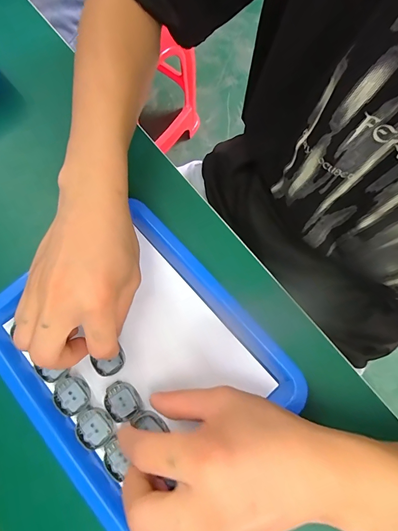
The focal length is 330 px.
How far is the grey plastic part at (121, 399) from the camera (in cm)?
25.9
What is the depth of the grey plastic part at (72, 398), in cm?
26.1
